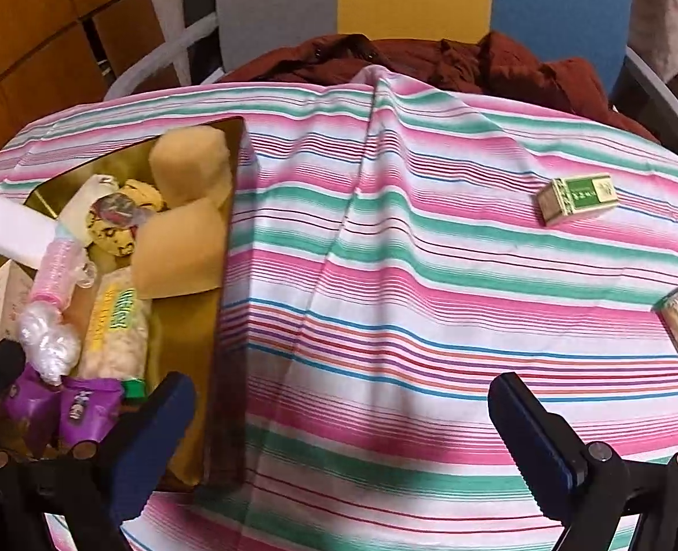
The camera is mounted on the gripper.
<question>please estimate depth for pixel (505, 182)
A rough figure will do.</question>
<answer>Maybe 282 mm.</answer>
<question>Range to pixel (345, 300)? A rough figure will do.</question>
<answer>Looks like 226 mm.</answer>
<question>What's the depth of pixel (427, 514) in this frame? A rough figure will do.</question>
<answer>It's about 151 mm away.</answer>
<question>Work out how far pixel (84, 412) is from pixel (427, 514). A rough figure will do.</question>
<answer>194 mm</answer>
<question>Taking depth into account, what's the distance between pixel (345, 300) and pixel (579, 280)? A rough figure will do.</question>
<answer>177 mm</answer>
